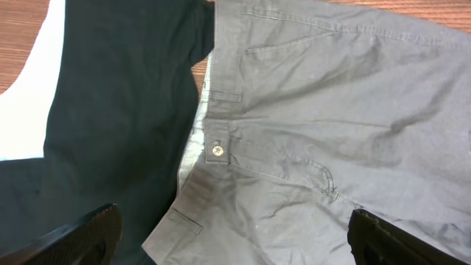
- How far forward must the end effector still travel before its fingertips draw even with the grey cloth seen at (337, 121)? Measure in cm. Number only.
= 27.5
- whats the distance gripper tips -> the button seen at (218, 151)
Measure in cm. Number only.
= 27.8
- how far left-right is the grey cloth seen at (337, 121) relative to the hand
Measure in cm.
= 15.9 right
